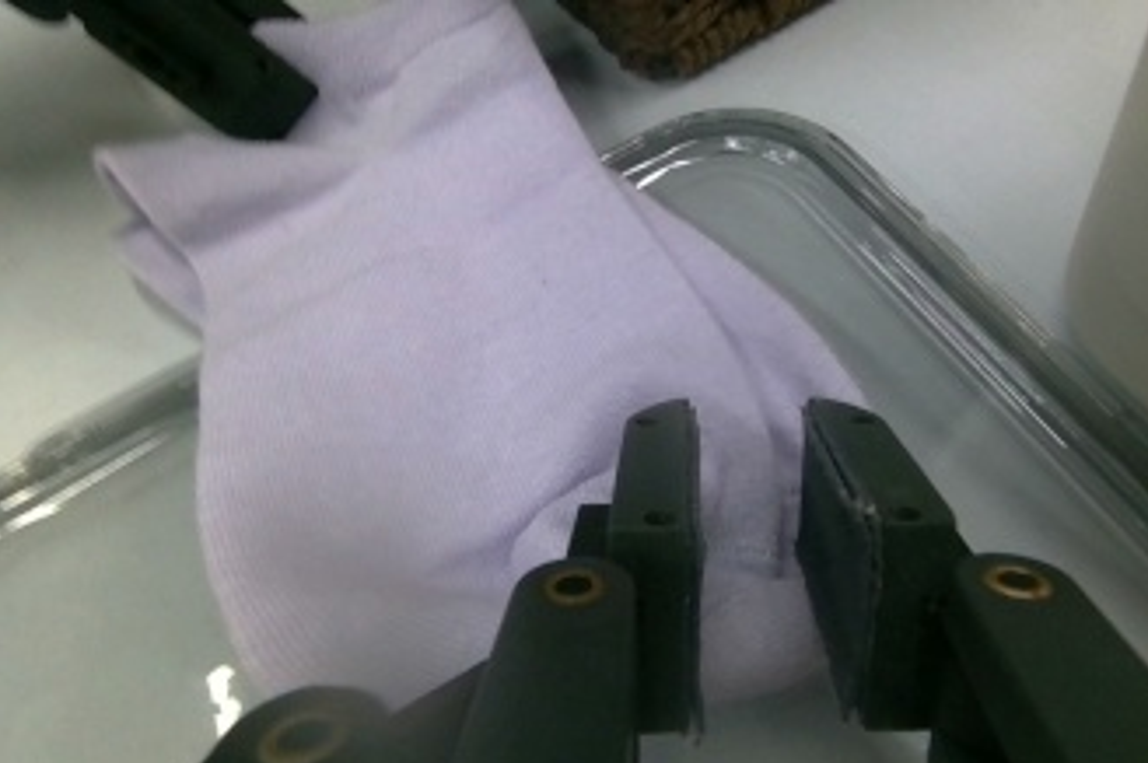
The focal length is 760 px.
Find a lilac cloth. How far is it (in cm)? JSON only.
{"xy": [453, 302], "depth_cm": 12.6}
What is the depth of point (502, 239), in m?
0.135
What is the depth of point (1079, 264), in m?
0.123
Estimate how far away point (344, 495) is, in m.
0.104
